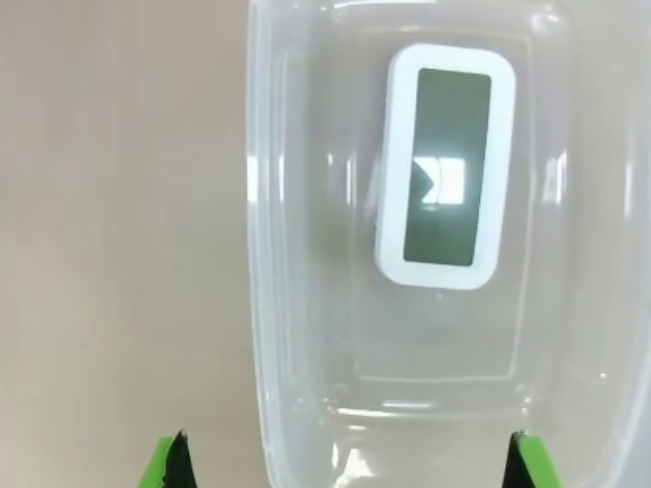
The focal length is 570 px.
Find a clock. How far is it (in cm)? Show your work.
Location: (445, 165)
Endpoints: (436, 286), (455, 47)
Span in pixels = sqrt((455 - 436)**2 + (286 - 47)**2) = 240 px
Real span ~ 13.5 cm
Distance = focal length * real span / span in pixels = 570 * 13.5 / 240 = 32.1 cm
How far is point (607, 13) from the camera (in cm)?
28.9
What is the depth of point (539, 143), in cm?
34.0
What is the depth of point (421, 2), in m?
0.322
